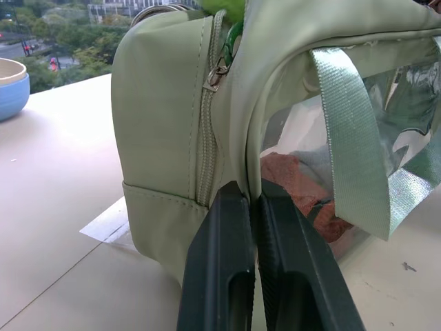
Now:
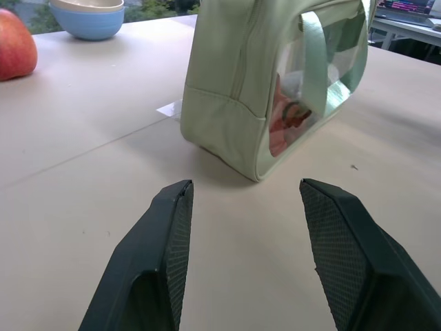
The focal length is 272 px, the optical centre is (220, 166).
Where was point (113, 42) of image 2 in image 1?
[19, 121]
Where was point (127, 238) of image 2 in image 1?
on the gripper
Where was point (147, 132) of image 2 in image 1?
[69, 291]
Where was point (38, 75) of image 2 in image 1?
out of view
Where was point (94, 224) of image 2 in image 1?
out of view
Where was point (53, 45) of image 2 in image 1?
out of view
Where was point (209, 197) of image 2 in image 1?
out of view
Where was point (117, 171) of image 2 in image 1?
out of view
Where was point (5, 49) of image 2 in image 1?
out of view
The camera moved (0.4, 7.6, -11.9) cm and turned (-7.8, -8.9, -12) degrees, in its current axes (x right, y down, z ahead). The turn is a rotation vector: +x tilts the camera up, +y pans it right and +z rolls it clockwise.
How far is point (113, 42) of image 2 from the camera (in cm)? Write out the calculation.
Match in image 1: (19, 121)
Lens distortion: too large to triangulate
Depth by eye: about 54.1 cm
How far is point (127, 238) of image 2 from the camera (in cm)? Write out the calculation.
Match in image 1: it moves with the camera, so can't triangulate
Depth by eye: about 6.6 cm
